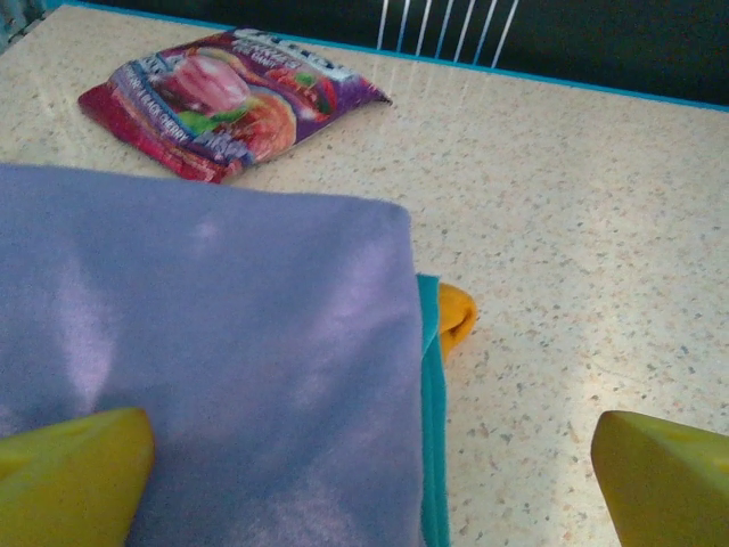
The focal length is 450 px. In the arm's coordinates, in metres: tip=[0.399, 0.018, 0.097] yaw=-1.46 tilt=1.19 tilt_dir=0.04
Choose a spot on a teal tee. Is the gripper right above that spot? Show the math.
Teal tee: at (433, 446)
Where the gripper would land: (364, 449)
Offset right in the image ≈ 0.022 m
Offset up in the image ≈ 0.009 m
Image right, in the arm's axes = (cos(yaw), sin(yaw)) = (cos(-1.46), sin(-1.46)) = (0.111, -0.994)
Image up, in the arm's axes = (-sin(yaw), cos(yaw)) = (0.994, 0.111)
Move = offset right × image right + offset up × image up = 0.022 × (0.111, -0.994) + 0.009 × (0.994, 0.111) = (0.011, -0.021) m
Target = tip + move = (0.399, 0.018) + (0.011, -0.021) = (0.410, -0.003) m
Distance to move = √(0.011² + (-0.021)²) = 0.024 m
Lined up (within 0.02 m)? 0.024 ≥ 0.02, so no
